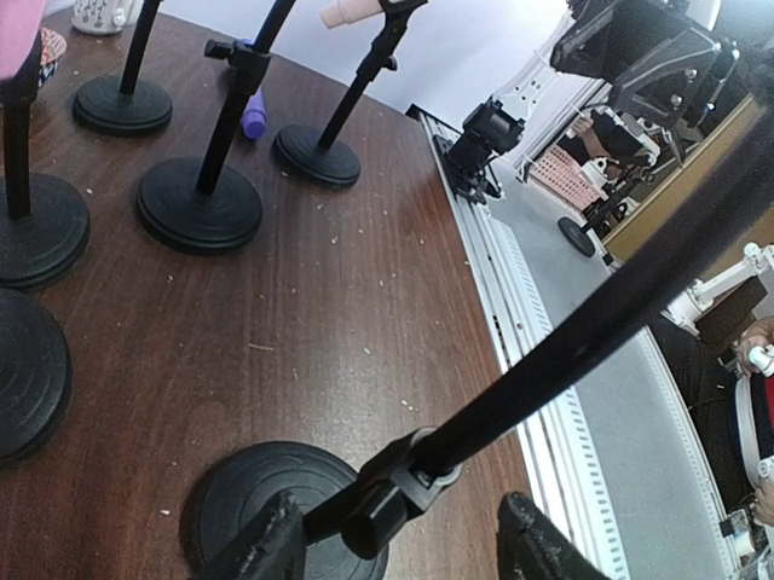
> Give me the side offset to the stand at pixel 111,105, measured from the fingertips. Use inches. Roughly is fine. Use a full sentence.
The TCP must translate sideways to align with the stand at pixel 111,105, by 11 inches left.
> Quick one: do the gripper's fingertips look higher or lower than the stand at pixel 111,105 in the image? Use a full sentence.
In the image, the gripper's fingertips appear lower than the stand at pixel 111,105.
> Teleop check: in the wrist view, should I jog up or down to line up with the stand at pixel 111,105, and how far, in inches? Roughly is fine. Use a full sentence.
Aligning the fingers with the stand at pixel 111,105, as seen in the wrist camera, takes a vertical move of 5 inches up.
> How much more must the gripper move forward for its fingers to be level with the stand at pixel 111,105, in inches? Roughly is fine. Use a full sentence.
Along where the gripper points, the separation between its tips and the stand at pixel 111,105 is 11 inches.
